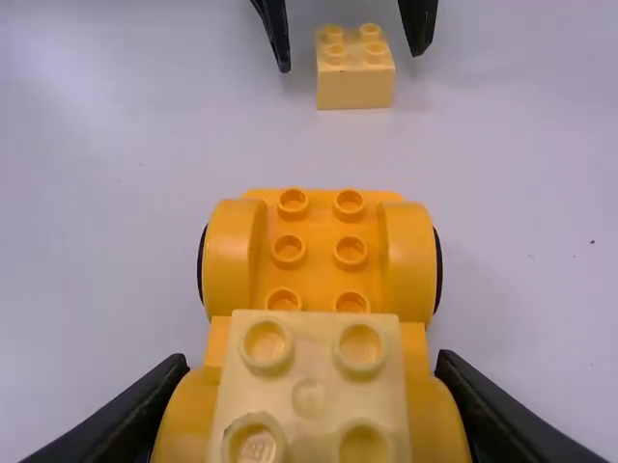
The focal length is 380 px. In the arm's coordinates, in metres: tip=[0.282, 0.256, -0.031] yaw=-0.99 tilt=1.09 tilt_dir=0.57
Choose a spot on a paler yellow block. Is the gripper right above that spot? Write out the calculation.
Paler yellow block: pixel (354, 58)
Going straight down, the gripper lands at: (313, 374)
Offset right in the image ≈ 0.018 m
Offset up in the image ≈ 0.124 m
Image right, in the arm's axes = (cos(yaw), sin(yaw)) = (cos(-0.99), sin(-0.99)) = (0.549, -0.836)
Image up, in the arm's axes = (-sin(yaw), cos(yaw)) = (0.836, 0.549)
Move = offset right * image right + offset up * image up = 0.018 * (0.549, -0.836) + 0.124 * (0.836, 0.549) = (0.114, 0.053) m
Goal = tip + move = (0.282, 0.256) + (0.114, 0.053) = (0.396, 0.309) m
Length of the move = sqrt(0.114^2 + 0.053^2) = 0.126 m
Lined up (within 0.02 m)? 0.126 >= 0.02, so no
